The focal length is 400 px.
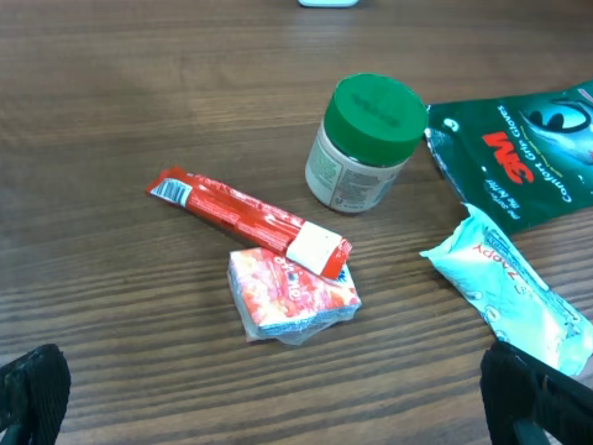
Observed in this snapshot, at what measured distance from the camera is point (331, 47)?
44.0 cm

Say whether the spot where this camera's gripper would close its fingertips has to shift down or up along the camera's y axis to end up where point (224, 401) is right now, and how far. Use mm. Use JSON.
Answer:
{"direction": "down", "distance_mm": 68}

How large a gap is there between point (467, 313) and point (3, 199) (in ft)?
1.096

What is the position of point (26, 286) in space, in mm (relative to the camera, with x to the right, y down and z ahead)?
(-165, 39, 235)

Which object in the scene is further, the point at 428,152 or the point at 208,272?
the point at 428,152

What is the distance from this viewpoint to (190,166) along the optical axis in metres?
0.311

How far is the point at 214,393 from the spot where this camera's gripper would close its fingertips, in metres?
0.153

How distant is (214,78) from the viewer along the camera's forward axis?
0.372m

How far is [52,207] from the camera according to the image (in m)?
0.267

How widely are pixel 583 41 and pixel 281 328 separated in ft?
2.029

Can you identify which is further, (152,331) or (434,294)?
(434,294)

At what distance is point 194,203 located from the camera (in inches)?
10.77

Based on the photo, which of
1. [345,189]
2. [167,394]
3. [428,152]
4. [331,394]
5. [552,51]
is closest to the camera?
[167,394]

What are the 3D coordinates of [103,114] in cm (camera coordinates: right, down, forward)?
(-15.9, -8.9, 32.0)

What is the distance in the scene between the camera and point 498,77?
1.570 feet

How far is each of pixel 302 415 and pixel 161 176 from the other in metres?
0.192

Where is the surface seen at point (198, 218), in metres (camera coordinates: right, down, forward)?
(-0.071, -0.003, 0.287)

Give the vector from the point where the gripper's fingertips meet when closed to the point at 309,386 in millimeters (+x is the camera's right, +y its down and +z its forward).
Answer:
(13, 65, 147)

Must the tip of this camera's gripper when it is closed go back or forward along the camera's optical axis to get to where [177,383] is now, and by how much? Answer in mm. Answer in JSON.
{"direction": "forward", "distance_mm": 131}

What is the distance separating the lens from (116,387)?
0.217 m

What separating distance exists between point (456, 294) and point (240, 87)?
258 mm

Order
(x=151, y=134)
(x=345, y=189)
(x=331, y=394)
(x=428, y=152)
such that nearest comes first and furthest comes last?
(x=331, y=394) → (x=345, y=189) → (x=151, y=134) → (x=428, y=152)

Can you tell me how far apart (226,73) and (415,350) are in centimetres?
29.1

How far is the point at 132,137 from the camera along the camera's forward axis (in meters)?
0.314

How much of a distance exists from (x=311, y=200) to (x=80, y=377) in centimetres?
19.6

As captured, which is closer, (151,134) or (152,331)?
(152,331)

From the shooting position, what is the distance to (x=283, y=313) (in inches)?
9.21
